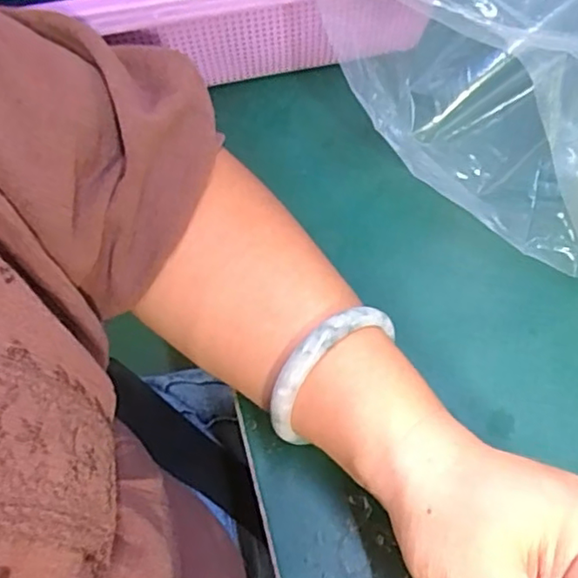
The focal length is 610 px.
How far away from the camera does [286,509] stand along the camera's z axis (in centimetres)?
28.0

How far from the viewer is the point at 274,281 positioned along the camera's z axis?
0.857ft

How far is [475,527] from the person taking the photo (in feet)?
0.62

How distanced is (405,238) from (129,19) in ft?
0.61

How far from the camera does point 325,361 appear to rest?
242mm

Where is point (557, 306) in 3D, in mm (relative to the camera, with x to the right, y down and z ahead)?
(150, 10, 318)

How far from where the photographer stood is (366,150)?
37.9cm

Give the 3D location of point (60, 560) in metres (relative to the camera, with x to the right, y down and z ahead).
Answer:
(-0.065, 0.080, 0.190)

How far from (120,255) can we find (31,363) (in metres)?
0.08

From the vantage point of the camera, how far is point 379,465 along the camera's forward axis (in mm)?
221

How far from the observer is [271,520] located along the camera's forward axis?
0.913ft

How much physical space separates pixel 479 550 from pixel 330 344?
0.308ft

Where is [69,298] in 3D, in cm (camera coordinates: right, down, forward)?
(-8.2, 0.4, 25.3)

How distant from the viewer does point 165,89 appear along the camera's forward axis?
0.27m

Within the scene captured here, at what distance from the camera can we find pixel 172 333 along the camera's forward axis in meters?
0.29

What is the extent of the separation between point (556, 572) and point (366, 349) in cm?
10.5
